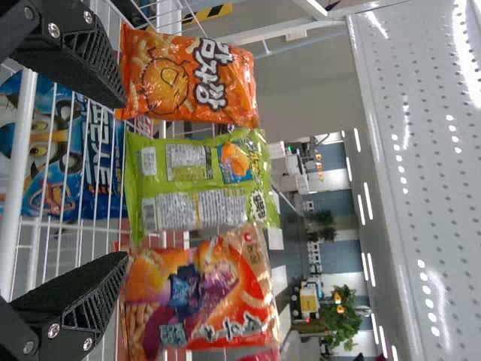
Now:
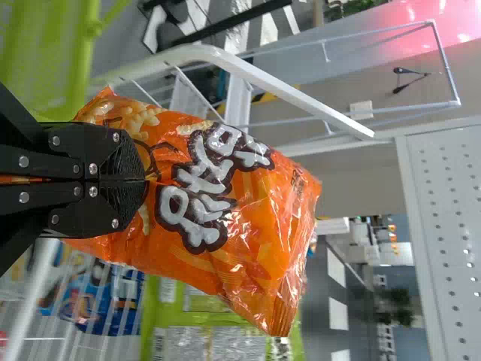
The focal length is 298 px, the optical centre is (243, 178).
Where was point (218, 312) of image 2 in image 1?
[199, 179]
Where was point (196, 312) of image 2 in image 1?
[180, 181]
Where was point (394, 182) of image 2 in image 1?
[326, 101]
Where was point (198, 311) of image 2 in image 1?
[182, 180]
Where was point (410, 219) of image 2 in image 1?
[362, 85]
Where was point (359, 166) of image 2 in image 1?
[296, 86]
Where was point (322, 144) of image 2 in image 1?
[280, 27]
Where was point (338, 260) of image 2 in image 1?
[273, 190]
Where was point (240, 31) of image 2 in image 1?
out of view
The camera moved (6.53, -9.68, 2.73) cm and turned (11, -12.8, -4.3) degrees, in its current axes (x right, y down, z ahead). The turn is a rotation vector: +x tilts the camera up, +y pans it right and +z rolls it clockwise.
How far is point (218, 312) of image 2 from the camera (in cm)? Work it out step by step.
Match in image 1: (199, 179)
Lens distortion: small
Without the rotation = (199, 179) rotated by (-11, 12.8, 4.3) degrees = (264, 236)
Shift in y = 236 - 312 = -76 px
Pixels from centre = 236 - 178 = 58 px
Depth = (focal length * move down - pixels from centre * move ahead) / shift = (298 * (-9.68) - 58 * 2.73) / (-76) = (-2884.64 - 158.34) / (-76) = -3042.98 / (-76) = 40.0 cm
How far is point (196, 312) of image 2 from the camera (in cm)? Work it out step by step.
Match in image 1: (180, 181)
Lens distortion: small
Without the rotation = (180, 181) rotated by (-11, 12.8, 4.3) degrees = (245, 236)
Shift in y = 236 - 312 = -76 px
Pixels from centre = 236 - 178 = 58 px
Depth = (focal length * move down - pixels from centre * move ahead) / shift = (298 * (-9.68) - 58 * 2.73) / (-76) = (-2884.64 - 158.34) / (-76) = -3042.98 / (-76) = 40.0 cm
